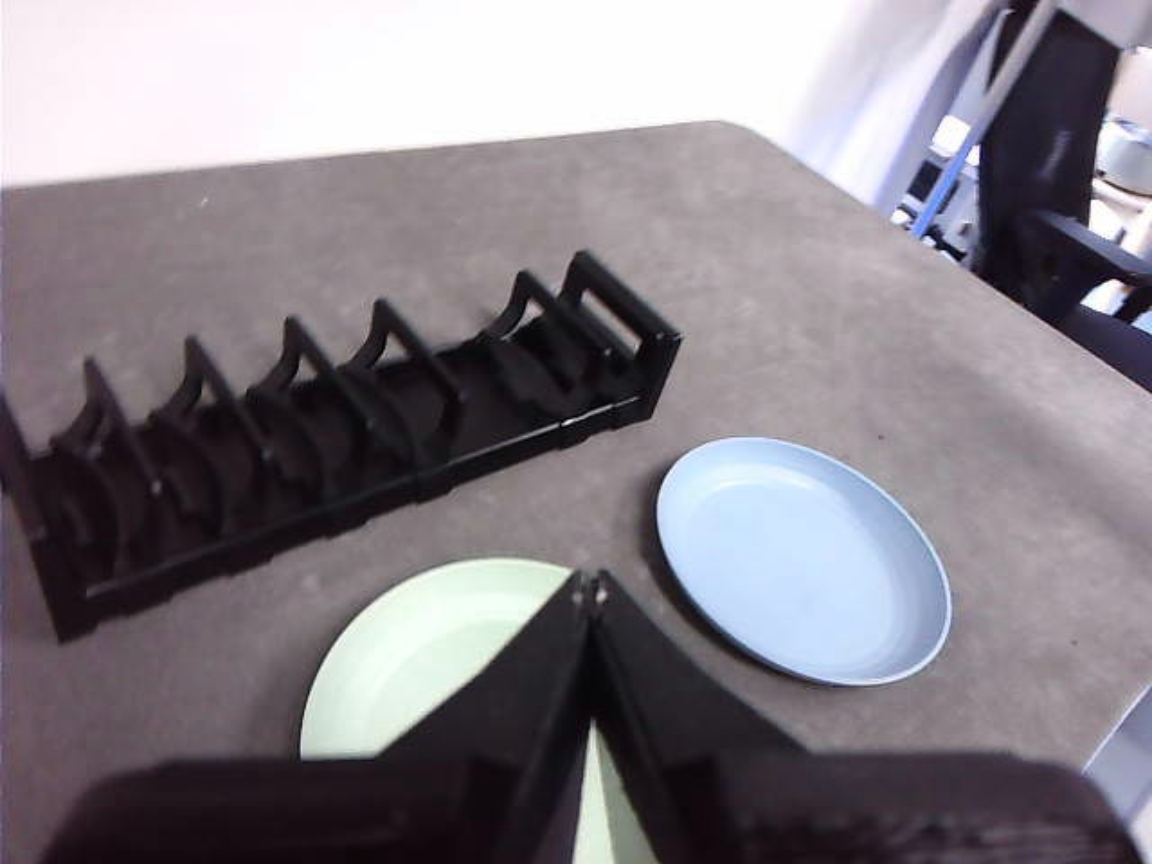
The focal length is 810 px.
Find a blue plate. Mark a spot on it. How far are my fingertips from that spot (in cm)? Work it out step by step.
Where the fingertips would meet: pixel (589, 598), depth ≈ 13.3 cm
Blue plate: pixel (801, 560), depth ≈ 55.7 cm
Ahead = object depth − fingertip depth = 55.7 − 13.3 = 42.4 cm
Right of the fingertips ≈ 14.4 cm
Down from the fingertips ≈ 6.0 cm
Distance = √(ahead² + right² + down²) = √(42.4² + 14.4² + 6.0²) = 45.2 cm
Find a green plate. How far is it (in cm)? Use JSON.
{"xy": [441, 657], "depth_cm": 43.4}
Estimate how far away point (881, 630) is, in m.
0.527
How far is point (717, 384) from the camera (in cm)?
68.4
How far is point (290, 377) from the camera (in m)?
0.508
